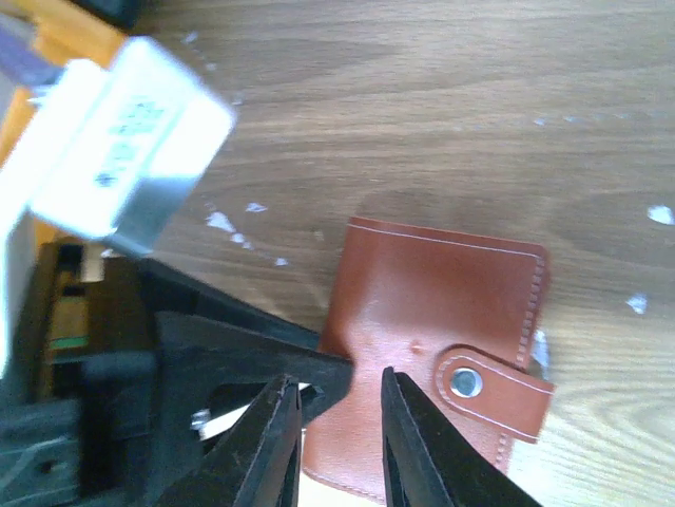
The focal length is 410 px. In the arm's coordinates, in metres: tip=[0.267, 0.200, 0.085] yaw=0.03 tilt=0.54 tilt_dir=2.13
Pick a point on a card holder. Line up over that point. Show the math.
Card holder: at (432, 303)
Where the gripper would land: (388, 342)
Gap right in the picture ≈ 0.016 m
Gap up in the picture ≈ 0.015 m
Picture right, in the arm's axes = (cos(yaw), sin(yaw)) = (cos(0.03), sin(0.03)) = (1.000, 0.030)
Picture up, in the arm's axes = (-sin(yaw), cos(yaw)) = (-0.030, 1.000)
Move = gap right · picture right + gap up · picture up = 0.016 · (1.000, 0.030) + 0.015 · (-0.030, 1.000) = (0.016, 0.015) m
Target = tip + move = (0.267, 0.200) + (0.016, 0.015) = (0.283, 0.215) m
Length of the move = √(0.016² + 0.015²) = 0.022 m
Lined up to begin with (within 0.02 m)? 0.022 ≥ 0.02, so no
